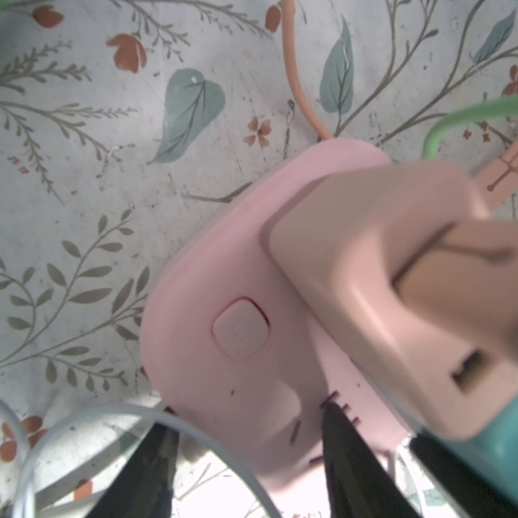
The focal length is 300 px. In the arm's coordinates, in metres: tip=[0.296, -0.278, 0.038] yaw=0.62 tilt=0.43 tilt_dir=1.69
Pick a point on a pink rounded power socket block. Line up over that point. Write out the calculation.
Pink rounded power socket block: at (244, 363)
Spot straight below the gripper: (246, 423)
Error right in the picture ≈ -0.001 m
Error up in the picture ≈ 0.021 m
Picture right, in the arm's axes = (cos(yaw), sin(yaw)) = (cos(0.62), sin(0.62)) = (0.814, 0.581)
Picture up, in the arm's axes = (-sin(yaw), cos(yaw)) = (-0.581, 0.814)
Move = error right × picture right + error up × picture up = -0.001 × (0.814, 0.581) + 0.021 × (-0.581, 0.814) = (-0.013, 0.017) m
Goal = tip + move = (0.296, -0.278) + (-0.013, 0.017) = (0.283, -0.261) m
Length of the move = √((-0.013)² + 0.017²) = 0.021 m
Already lined up (within 0.02 m)? 0.021 ≥ 0.02, so no
